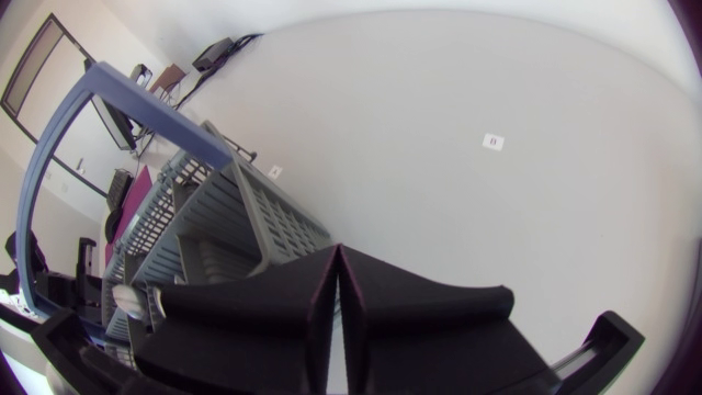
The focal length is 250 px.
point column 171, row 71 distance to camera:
1.559 metres
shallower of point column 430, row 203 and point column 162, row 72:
point column 430, row 203
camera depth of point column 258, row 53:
0.583 metres
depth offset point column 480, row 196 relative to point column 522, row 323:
0.058 metres
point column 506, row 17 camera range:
0.257 metres
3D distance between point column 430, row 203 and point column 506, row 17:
0.340 metres
